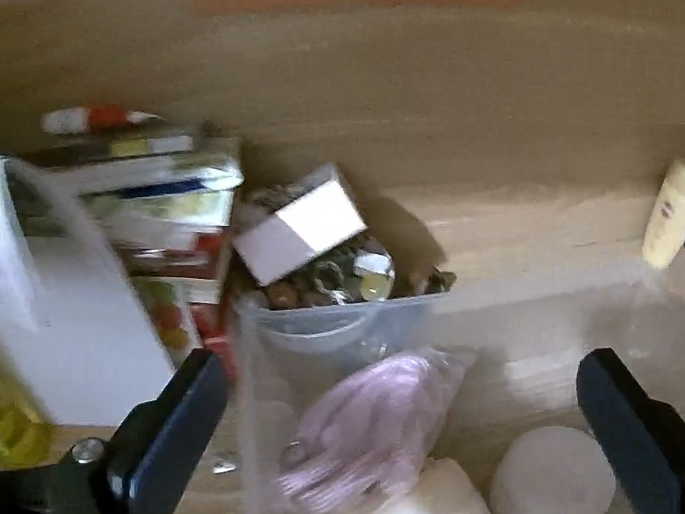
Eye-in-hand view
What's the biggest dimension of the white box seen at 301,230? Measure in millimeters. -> 72 mm
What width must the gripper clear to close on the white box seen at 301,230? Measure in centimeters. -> 3.5 cm
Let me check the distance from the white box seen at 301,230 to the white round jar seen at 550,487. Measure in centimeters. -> 19.1 cm
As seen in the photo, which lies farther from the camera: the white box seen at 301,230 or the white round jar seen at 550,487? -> the white box
